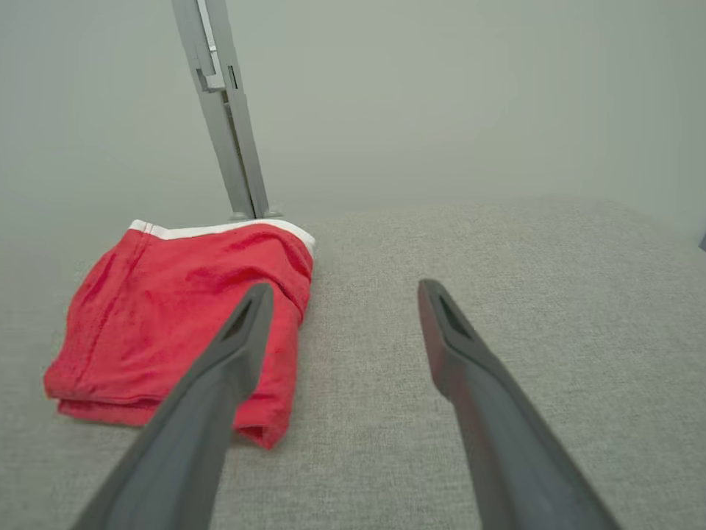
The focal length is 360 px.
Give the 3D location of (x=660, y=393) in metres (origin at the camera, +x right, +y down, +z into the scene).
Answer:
(0.180, 0.075, 0.215)

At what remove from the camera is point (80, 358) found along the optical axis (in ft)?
0.653

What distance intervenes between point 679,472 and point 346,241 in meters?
0.279

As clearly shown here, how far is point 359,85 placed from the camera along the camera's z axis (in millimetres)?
608

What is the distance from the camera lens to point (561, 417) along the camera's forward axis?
0.204 meters

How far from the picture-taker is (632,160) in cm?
70.3

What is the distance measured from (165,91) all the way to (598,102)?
0.749 m

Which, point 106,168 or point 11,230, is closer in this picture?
point 106,168

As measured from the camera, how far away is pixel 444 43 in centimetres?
57.8

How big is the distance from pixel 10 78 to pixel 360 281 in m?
0.737

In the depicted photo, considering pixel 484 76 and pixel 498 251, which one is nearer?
pixel 498 251

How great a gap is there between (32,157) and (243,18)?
1.624 ft

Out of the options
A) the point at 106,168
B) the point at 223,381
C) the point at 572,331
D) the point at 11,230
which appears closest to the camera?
the point at 223,381

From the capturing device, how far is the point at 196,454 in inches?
2.33

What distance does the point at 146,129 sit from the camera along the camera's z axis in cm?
63.3

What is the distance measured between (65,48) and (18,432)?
636mm

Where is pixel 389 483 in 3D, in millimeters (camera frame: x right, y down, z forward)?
(18, 108, 179)

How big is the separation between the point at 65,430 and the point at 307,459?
14.7 cm

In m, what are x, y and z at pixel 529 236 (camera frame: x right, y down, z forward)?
(0.170, -0.027, 0.358)

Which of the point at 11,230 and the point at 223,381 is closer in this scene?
the point at 223,381

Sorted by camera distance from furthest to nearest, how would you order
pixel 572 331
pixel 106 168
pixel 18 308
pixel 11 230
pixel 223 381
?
pixel 11 230 → pixel 106 168 → pixel 18 308 → pixel 572 331 → pixel 223 381

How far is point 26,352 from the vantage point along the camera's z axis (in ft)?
0.831

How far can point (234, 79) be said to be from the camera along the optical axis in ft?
1.951
